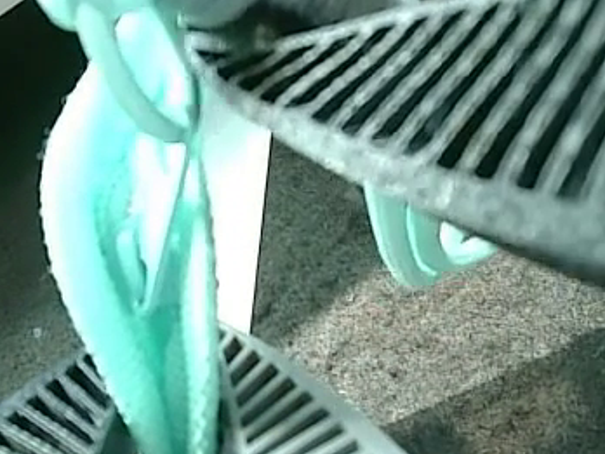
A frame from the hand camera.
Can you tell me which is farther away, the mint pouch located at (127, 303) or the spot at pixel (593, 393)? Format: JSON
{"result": "spot at pixel (593, 393)"}
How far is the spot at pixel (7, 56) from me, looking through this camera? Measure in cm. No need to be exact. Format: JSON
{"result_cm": 31}
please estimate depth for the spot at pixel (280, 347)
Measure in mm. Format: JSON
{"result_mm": 264}
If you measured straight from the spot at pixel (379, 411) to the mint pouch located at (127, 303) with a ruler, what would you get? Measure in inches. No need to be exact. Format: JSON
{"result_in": 6}
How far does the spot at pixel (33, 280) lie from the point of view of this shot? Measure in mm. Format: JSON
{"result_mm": 279}
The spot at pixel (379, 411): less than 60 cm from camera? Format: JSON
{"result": true}
